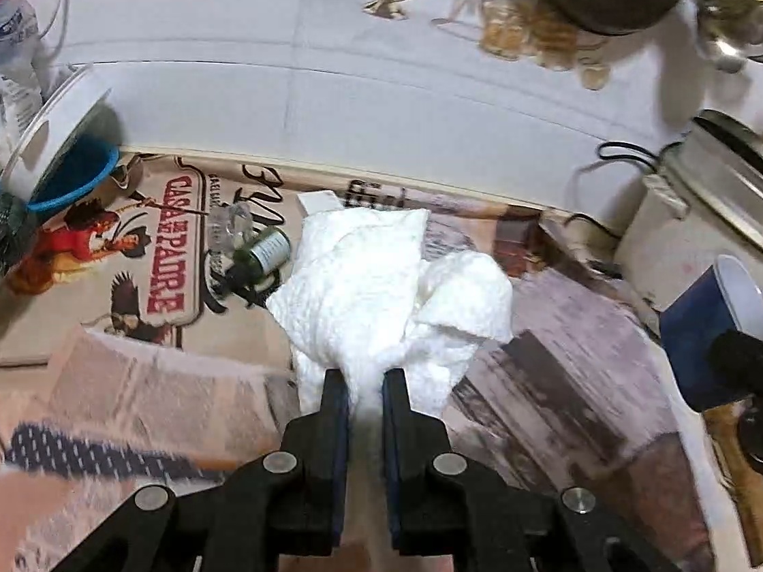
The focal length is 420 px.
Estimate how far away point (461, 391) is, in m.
0.36
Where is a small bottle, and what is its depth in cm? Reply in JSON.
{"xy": [255, 261], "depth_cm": 39.2}
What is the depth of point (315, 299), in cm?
13.8
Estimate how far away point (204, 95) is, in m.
0.47
